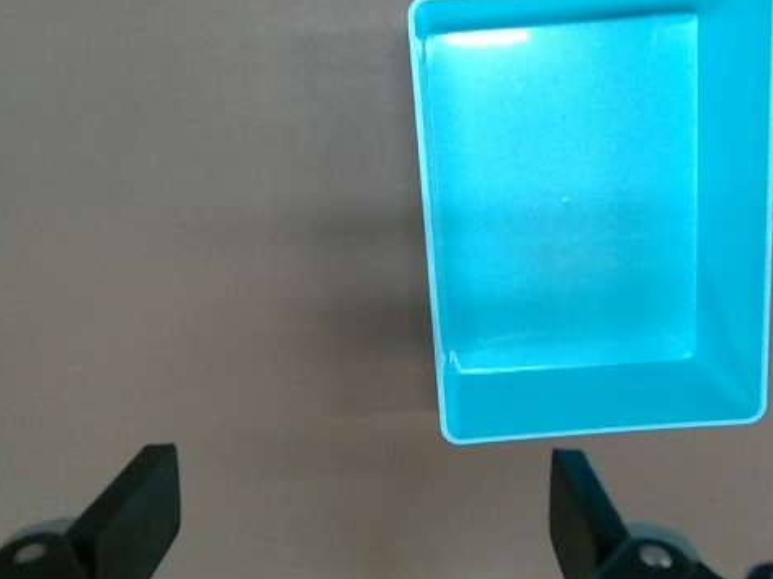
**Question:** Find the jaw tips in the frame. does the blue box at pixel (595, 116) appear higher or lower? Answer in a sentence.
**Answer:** In the frame, the blue box at pixel (595, 116) appears higher than the jaw tips.

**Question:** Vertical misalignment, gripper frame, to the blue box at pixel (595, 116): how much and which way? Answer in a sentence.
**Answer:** Move 4.5 in up.

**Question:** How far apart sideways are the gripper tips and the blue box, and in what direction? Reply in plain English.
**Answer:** 6.5 in to the right to line up with the blue box.

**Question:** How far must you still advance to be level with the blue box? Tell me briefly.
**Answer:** Something like 14.6 in.

